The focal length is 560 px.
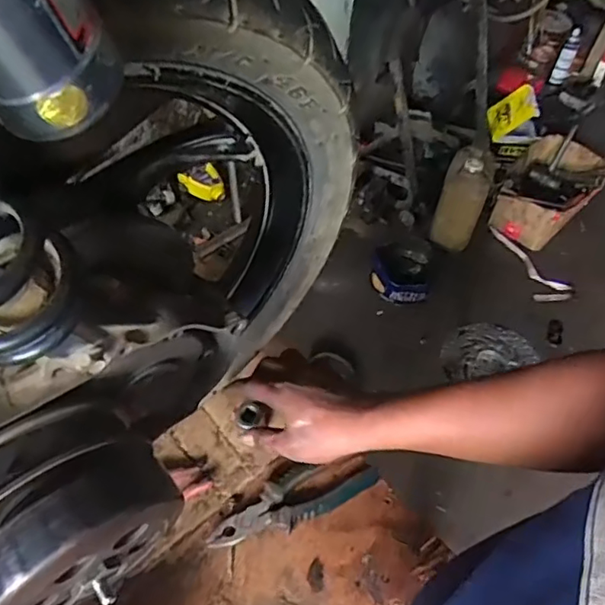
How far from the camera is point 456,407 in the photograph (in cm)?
46.2

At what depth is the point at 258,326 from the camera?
569 mm

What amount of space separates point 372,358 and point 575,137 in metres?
0.977

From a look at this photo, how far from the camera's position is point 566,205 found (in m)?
1.576

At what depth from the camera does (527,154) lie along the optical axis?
1.799 meters

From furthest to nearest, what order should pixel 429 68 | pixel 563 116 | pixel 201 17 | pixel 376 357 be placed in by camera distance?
pixel 563 116 > pixel 429 68 > pixel 376 357 > pixel 201 17

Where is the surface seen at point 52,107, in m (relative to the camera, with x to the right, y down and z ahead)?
(-0.077, -0.060, 0.172)

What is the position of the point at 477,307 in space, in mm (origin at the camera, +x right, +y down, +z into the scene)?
(483, 14, 1556)

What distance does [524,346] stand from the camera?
120.2cm

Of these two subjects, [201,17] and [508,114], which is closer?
[201,17]

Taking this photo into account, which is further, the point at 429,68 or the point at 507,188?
the point at 429,68

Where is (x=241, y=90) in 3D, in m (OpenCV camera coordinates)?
(-0.034, -0.120, 0.319)

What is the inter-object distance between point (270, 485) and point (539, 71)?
215.2 centimetres

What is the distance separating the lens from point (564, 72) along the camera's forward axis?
2109 mm

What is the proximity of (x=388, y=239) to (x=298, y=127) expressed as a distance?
4.729ft

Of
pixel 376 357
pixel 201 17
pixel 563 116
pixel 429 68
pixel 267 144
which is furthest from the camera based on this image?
pixel 563 116

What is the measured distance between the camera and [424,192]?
1744mm

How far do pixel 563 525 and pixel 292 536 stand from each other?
0.320m

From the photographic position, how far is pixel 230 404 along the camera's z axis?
621mm

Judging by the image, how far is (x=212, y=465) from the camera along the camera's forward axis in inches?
22.84

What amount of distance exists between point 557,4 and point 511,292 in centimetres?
133.4

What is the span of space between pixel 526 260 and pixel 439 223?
30.0 centimetres
